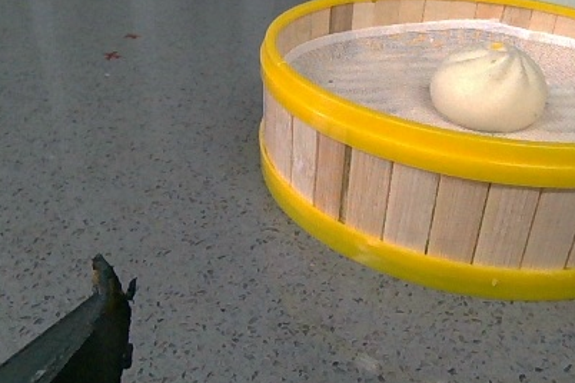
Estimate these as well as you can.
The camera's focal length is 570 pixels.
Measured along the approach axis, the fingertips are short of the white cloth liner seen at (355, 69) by 257 mm.
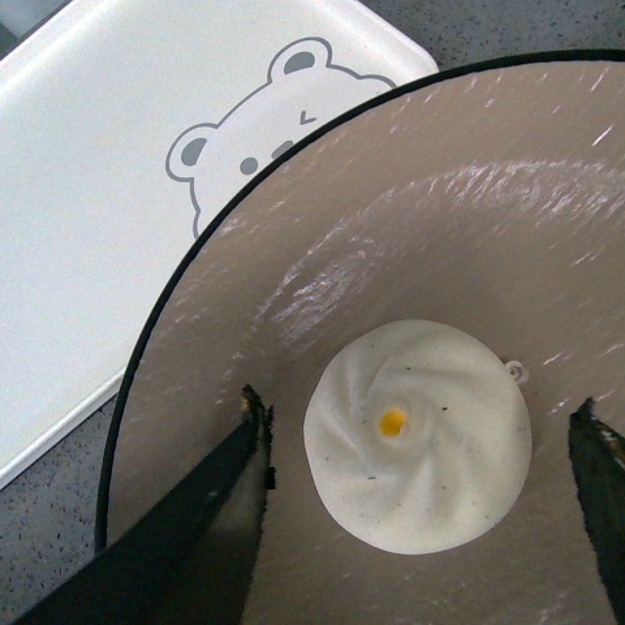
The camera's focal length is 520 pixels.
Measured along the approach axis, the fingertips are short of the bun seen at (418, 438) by 12 mm.
